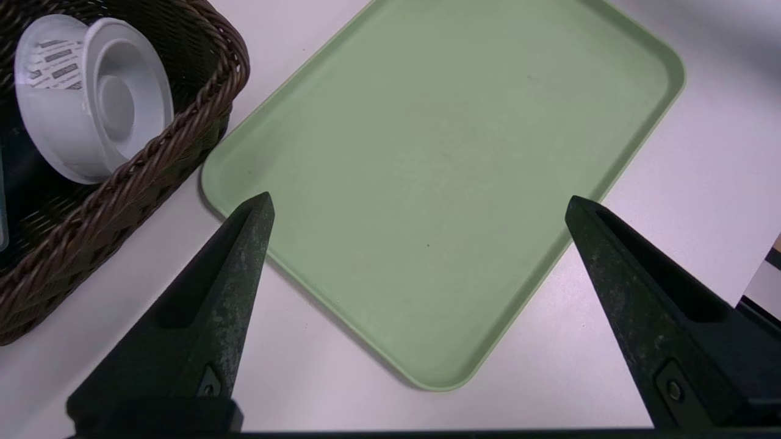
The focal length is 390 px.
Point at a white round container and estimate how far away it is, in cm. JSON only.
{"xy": [91, 104], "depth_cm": 22.2}
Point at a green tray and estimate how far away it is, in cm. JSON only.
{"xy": [439, 152], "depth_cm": 34.0}
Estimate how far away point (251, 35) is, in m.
0.362
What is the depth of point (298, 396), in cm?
29.1
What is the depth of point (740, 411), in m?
0.063
